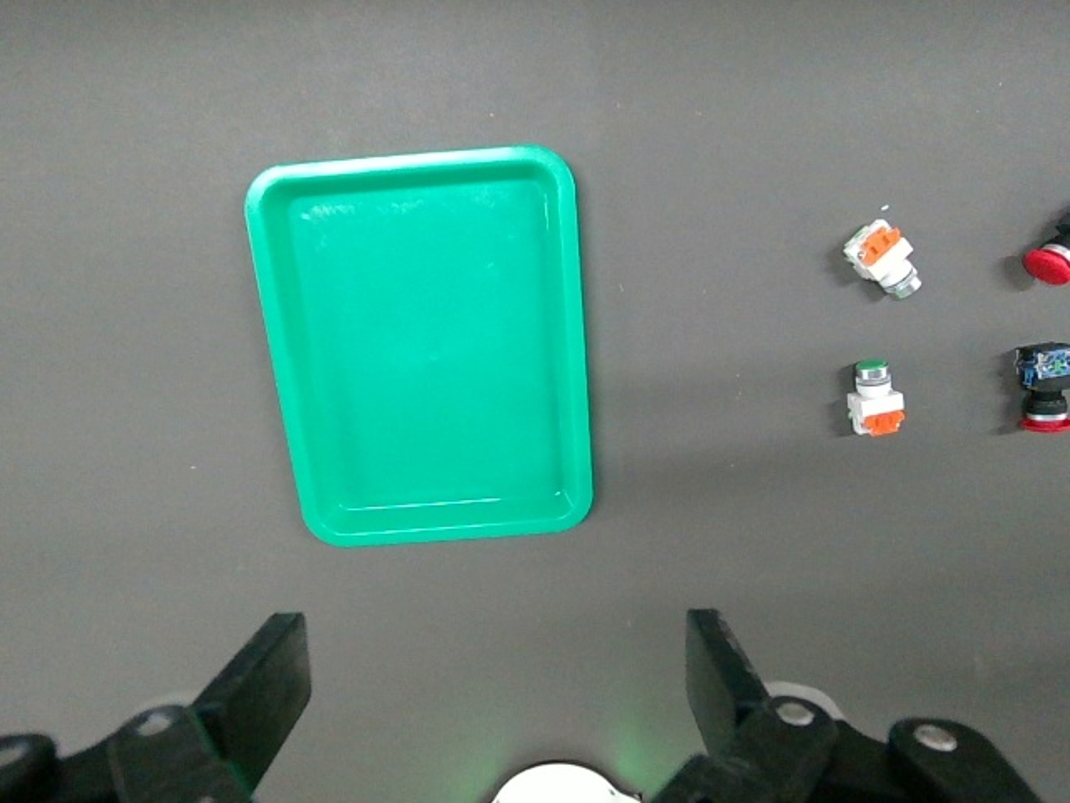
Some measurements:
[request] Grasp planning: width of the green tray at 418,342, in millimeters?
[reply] 266 mm
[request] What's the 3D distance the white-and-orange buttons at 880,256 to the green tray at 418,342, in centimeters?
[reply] 39.4 cm
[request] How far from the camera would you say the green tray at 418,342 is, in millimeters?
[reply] 572 mm
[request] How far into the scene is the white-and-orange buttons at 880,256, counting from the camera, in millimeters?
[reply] 528 mm
